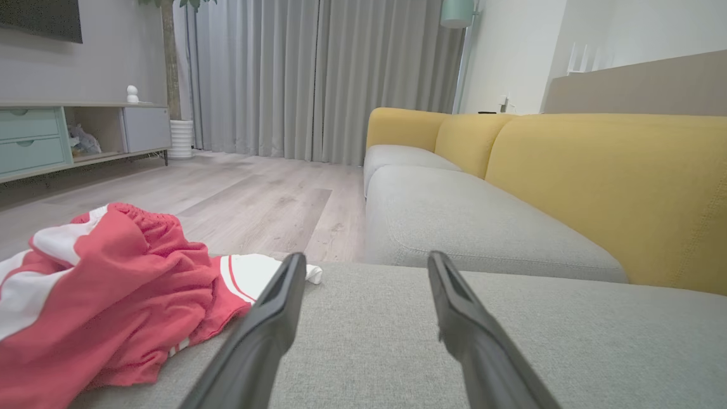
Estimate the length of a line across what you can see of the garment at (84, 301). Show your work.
Physical size ≈ 12.9 cm
Edge pixels: (41, 230), (135, 383)
Size in pixels = sqrt((135 - 41)^2 + (383 - 230)^2) = 180 px
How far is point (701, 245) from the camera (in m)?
0.59
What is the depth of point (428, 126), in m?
2.71
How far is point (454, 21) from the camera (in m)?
2.78
